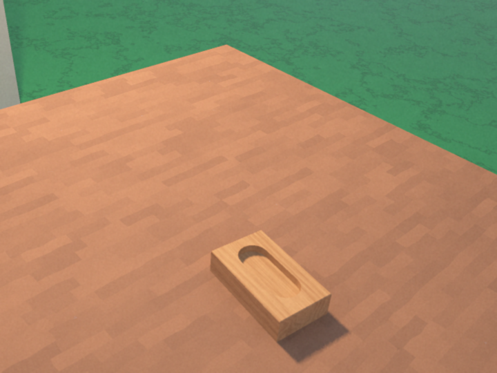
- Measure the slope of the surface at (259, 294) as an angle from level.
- 1 degree.
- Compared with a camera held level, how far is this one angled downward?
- 36 degrees.
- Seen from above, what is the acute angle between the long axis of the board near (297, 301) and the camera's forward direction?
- 40 degrees.
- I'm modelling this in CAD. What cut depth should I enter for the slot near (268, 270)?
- 0.006m.
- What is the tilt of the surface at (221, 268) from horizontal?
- 90 degrees.
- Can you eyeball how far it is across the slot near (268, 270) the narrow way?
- 0.021m.
